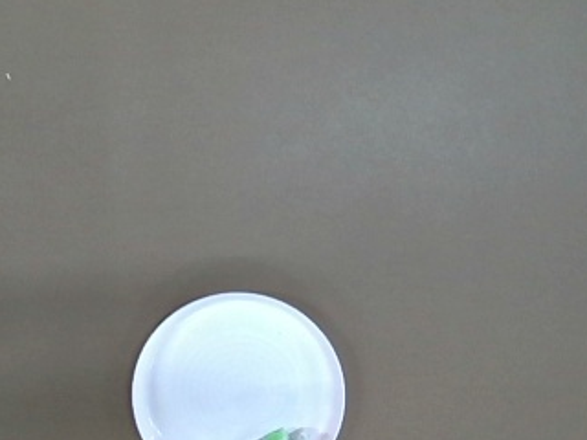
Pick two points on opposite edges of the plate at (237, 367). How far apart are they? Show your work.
Physical size ≈ 18.4 cm
Opposite edges: (132, 396), (343, 396)
Size in the image = 343 - 132 = 211 px
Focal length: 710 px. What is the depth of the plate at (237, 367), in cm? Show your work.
Distance from the camera = focal length × physical size / size in the image = 710 × 18.4 / 211 = 61.9 cm
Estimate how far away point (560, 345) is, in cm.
62.2
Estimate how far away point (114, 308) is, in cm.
62.3
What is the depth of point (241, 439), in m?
0.64
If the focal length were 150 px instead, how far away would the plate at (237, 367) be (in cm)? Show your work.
Distance from the camera = focal length × physical size / size in the image = 150 × 18.4 / 211 = 13.1 cm
